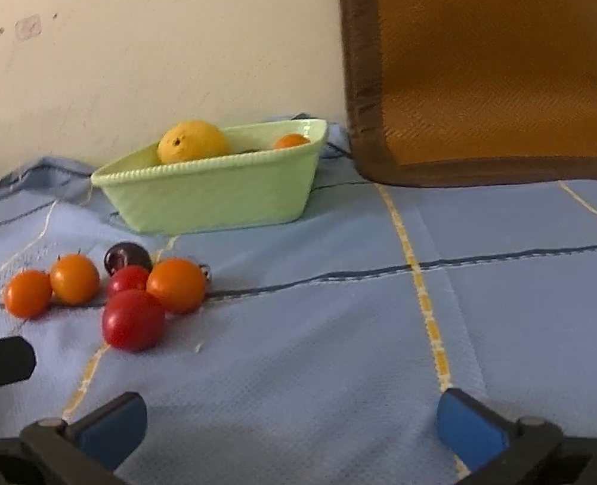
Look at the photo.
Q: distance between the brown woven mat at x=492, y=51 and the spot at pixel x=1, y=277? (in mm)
Approx. 506 millimetres.
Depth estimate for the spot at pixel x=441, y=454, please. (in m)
Approx. 0.129 metres.
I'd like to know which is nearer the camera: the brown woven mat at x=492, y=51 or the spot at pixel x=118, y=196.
The spot at pixel x=118, y=196.
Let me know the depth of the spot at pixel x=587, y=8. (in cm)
Approx. 38.5 centimetres.
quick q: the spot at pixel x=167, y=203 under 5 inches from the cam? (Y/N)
N.
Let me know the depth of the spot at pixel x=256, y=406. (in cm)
Approx. 15.7 centimetres.
